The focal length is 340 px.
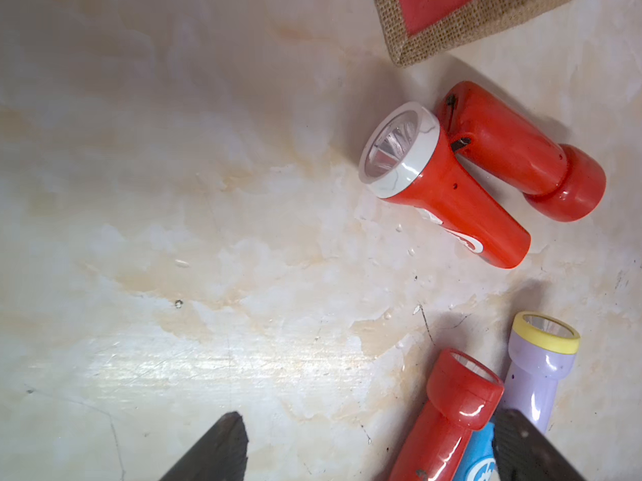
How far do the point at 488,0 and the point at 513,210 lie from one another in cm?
14.8

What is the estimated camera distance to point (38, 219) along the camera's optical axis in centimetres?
15.7

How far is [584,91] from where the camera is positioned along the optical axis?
241 mm

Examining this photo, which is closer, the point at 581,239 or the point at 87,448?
the point at 87,448

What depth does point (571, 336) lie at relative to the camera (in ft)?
0.79

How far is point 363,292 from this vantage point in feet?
0.69

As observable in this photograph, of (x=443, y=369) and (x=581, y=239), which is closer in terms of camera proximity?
(x=443, y=369)

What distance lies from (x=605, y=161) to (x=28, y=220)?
1.252ft

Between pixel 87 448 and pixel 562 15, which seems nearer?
pixel 87 448

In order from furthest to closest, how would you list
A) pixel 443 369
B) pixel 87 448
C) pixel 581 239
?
1. pixel 581 239
2. pixel 443 369
3. pixel 87 448

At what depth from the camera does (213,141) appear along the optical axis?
0.559ft

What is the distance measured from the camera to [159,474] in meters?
0.19

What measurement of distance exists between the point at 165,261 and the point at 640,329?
1.500ft

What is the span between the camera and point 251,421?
0.20 m

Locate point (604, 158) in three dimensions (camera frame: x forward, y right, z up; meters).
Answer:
(0.262, 0.243, 0.066)

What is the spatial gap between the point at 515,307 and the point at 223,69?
0.26 m

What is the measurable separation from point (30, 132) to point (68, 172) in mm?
18

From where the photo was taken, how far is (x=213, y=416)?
0.642 feet

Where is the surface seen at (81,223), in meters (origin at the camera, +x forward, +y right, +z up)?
(0.161, -0.100, 0.007)

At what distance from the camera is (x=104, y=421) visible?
0.18 m

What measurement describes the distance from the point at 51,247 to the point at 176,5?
109mm

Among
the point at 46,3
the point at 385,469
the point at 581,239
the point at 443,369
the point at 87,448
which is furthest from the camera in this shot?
the point at 581,239

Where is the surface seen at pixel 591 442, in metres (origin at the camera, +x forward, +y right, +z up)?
(0.335, 0.295, -0.207)
